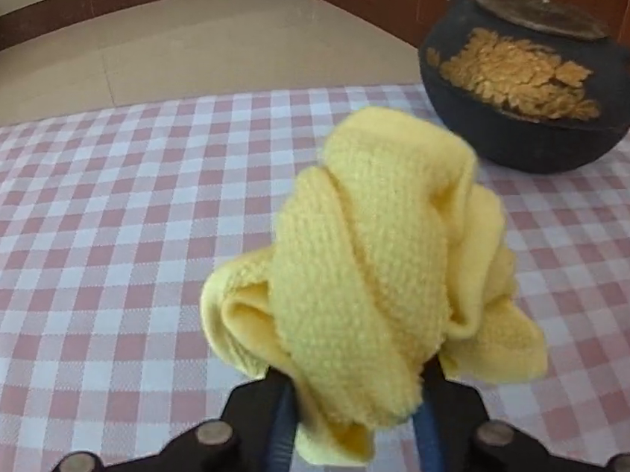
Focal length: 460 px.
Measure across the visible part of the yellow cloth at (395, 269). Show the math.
True size ≈ 8.1 cm
Endpoints: (221, 356), (503, 216)
Apparent size = √((503 - 221)² + (356 - 216)²) = 315 px
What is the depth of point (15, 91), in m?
1.382
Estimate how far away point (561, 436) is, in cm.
16.0
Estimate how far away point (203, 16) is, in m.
1.844
